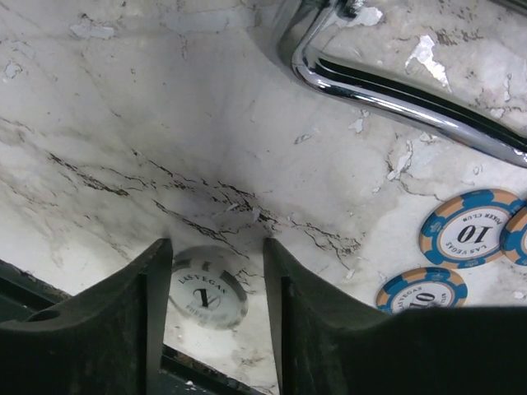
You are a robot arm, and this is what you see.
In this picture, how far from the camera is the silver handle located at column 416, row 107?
About 10.3 centimeters
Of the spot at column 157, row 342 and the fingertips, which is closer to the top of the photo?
The fingertips
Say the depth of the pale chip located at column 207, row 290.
About 16.0 centimeters
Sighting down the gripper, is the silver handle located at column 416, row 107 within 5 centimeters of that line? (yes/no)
No
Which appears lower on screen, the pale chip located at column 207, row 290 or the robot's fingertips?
The pale chip located at column 207, row 290
